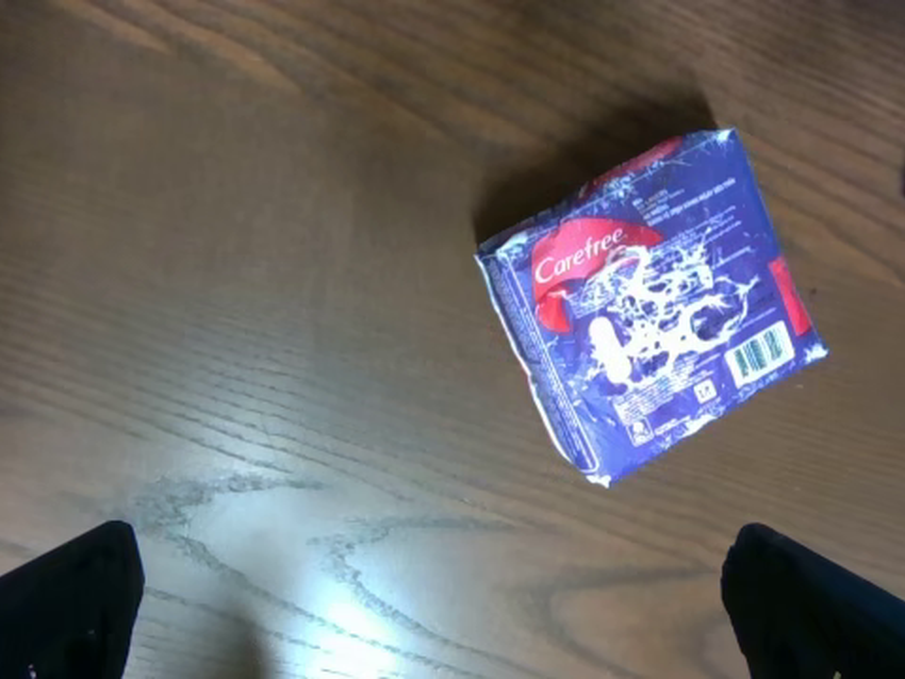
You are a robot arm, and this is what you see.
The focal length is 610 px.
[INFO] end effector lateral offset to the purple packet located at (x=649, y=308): Right by 4 inches.
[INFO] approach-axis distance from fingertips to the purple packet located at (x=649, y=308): 7 inches.
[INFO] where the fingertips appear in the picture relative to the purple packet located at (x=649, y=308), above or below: Below.
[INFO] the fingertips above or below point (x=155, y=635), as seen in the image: Above.
